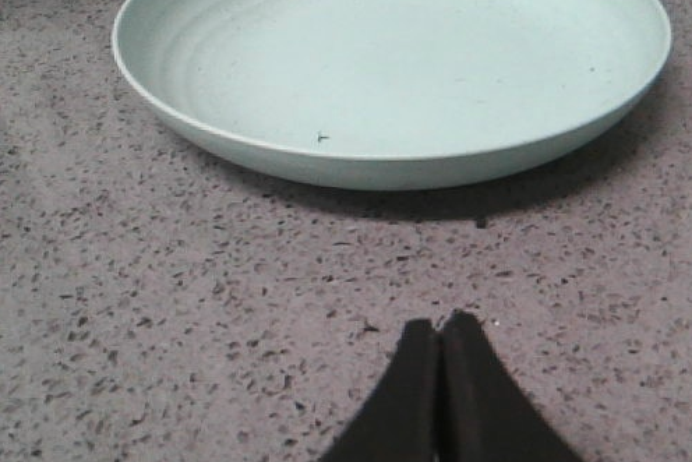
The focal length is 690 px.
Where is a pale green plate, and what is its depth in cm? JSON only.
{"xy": [387, 49], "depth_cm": 28.3}
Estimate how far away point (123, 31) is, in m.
0.24
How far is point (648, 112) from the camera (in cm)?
25.5
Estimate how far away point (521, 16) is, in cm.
31.1
